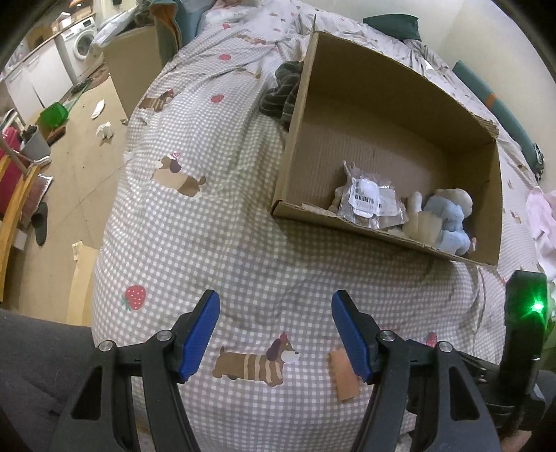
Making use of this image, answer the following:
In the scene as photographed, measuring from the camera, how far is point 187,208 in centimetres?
20.5

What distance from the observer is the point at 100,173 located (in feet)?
2.448

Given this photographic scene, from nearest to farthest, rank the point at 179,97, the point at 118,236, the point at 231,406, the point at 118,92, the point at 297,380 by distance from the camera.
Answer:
the point at 231,406, the point at 297,380, the point at 118,236, the point at 179,97, the point at 118,92

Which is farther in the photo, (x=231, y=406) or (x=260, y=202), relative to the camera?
(x=260, y=202)

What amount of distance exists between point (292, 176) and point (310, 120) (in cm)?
8.0

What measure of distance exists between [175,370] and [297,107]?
17.4cm

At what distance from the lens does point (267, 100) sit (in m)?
0.261

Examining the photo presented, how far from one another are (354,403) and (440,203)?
0.818 ft

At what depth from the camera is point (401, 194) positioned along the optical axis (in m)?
0.240

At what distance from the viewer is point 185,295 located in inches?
6.97

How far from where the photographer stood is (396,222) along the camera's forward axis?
0.180 meters

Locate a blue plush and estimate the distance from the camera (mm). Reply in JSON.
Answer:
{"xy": [448, 219], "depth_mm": 199}

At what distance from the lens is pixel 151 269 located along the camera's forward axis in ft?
0.584

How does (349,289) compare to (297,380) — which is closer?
(297,380)

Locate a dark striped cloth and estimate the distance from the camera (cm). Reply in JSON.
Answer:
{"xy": [283, 92], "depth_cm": 24.5}

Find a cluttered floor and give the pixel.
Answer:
[80,139]

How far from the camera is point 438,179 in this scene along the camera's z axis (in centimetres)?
24.7

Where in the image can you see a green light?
(538, 306)

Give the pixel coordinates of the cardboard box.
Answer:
(299,139)

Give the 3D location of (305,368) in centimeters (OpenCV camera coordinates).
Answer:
(2.7, 11.9, 16.6)

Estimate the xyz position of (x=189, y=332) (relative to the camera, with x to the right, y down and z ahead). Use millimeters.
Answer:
(-36, 40, 78)

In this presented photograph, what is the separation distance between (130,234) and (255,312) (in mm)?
153
